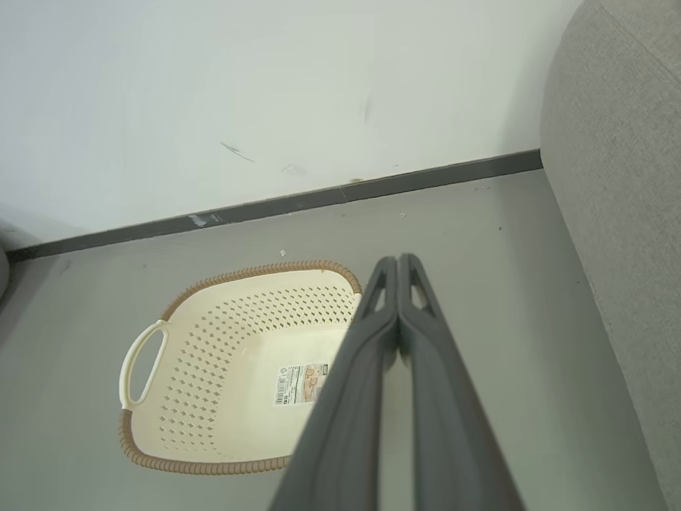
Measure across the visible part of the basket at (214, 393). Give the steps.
Real size ~ 23.8 cm
Edge pixels: (180, 472), (270, 265)
Size in the image = sqrt((270 - 180)**2 + (472 - 265)**2) = 226 px
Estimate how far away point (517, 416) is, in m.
0.420
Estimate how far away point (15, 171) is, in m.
0.680
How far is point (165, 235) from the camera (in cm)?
82.0
